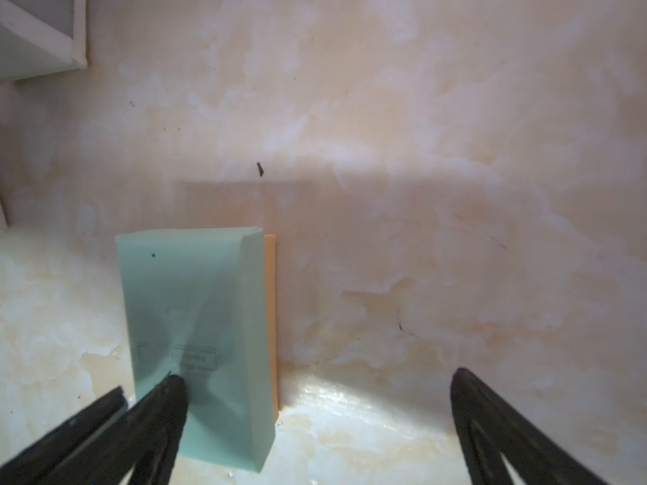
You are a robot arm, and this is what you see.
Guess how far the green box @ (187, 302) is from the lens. 8.9 centimeters
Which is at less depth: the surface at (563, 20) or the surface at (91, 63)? The surface at (563, 20)
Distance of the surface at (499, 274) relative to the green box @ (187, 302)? 11.2 centimeters
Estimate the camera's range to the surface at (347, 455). 11.9 centimeters
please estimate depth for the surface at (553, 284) 10.0 centimeters
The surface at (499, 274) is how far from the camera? 10.3 centimeters
